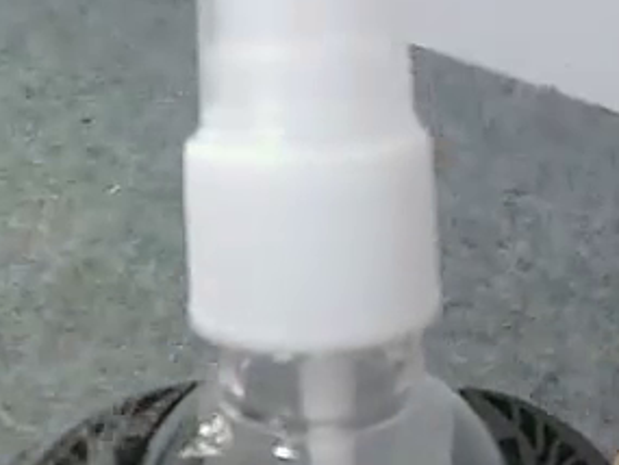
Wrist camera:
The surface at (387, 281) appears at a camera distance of 3.9 in.
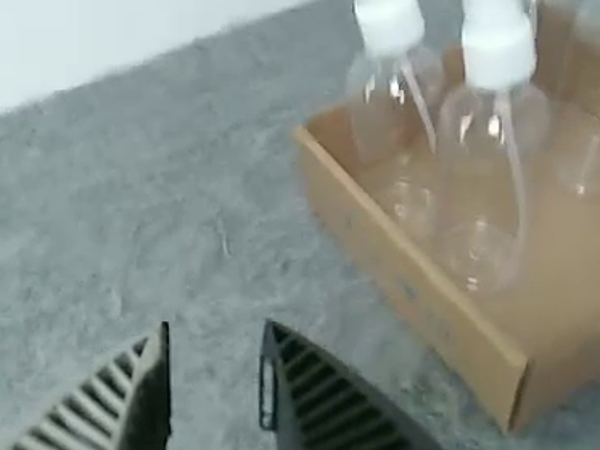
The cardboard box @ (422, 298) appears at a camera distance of 10.7 in.
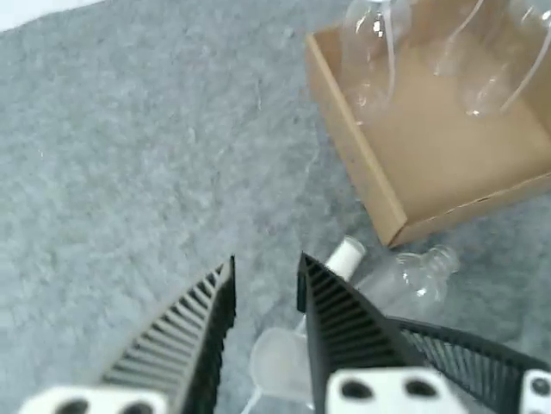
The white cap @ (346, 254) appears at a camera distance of 10.4 in.
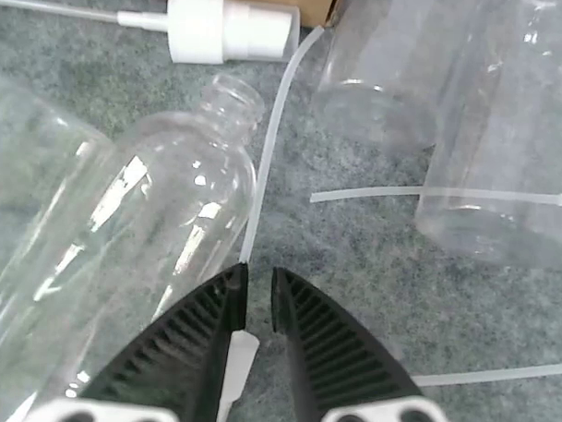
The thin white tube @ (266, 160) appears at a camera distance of 5.7 in.
